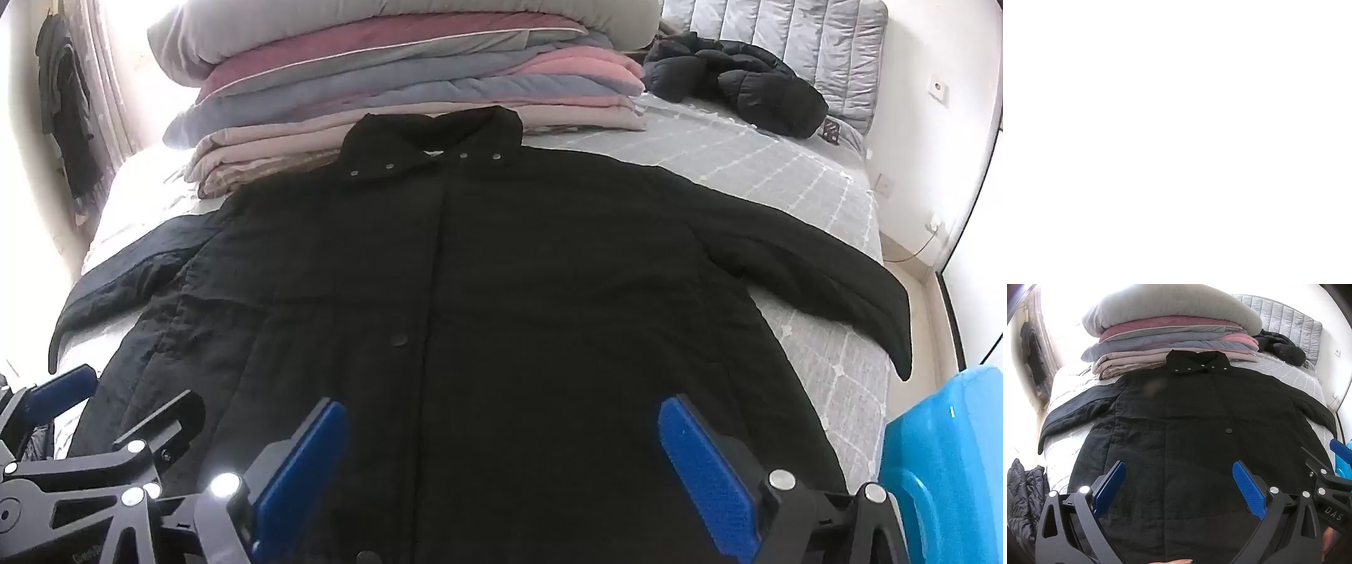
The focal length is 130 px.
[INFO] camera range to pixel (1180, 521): 148mm
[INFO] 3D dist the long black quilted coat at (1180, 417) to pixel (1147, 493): 177mm
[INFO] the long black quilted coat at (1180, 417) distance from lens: 300mm
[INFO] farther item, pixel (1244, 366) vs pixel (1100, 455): pixel (1244, 366)
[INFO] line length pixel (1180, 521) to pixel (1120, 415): 255mm
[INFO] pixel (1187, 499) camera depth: 175mm
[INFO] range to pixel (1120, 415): 295mm
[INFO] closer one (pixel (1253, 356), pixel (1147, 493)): pixel (1147, 493)
